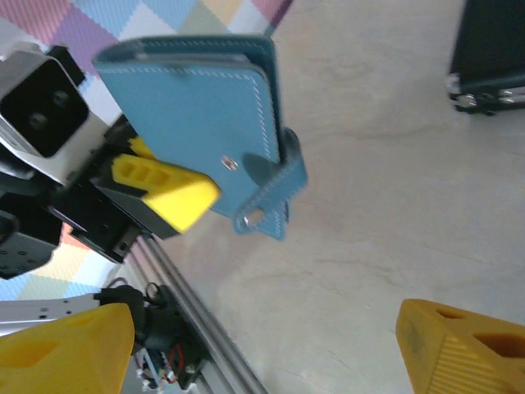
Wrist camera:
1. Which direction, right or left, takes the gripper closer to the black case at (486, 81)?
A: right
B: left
A
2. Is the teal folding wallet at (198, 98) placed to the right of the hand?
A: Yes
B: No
B
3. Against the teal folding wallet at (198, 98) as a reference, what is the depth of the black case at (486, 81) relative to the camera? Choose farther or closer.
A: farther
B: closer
A
